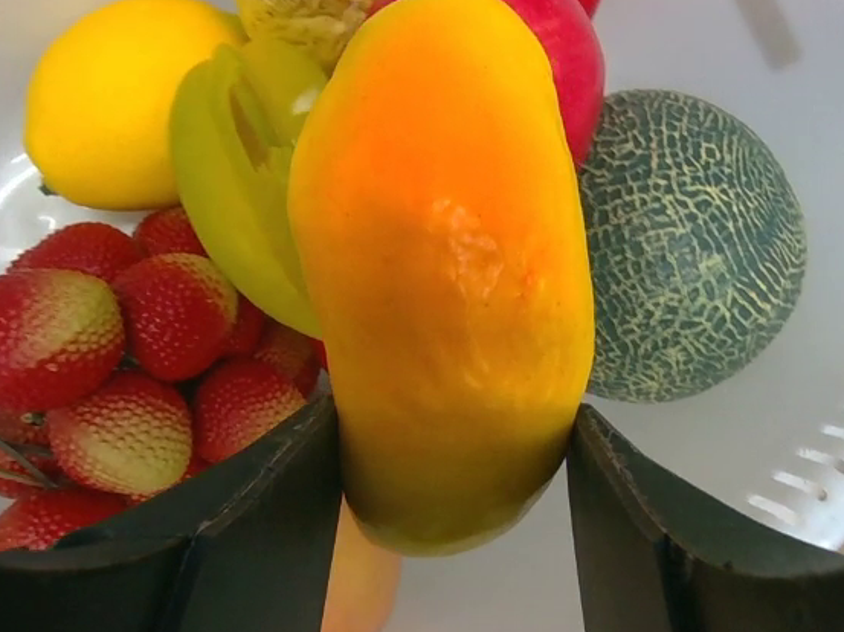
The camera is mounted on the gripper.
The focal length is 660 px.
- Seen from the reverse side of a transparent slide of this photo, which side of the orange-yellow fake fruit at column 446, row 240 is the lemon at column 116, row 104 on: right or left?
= right
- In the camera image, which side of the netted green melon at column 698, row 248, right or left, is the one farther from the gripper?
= right
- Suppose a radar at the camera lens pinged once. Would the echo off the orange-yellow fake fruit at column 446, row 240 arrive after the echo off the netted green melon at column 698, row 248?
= no
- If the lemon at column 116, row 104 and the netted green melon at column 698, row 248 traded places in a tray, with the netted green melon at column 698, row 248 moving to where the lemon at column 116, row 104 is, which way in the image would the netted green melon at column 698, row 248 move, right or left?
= left
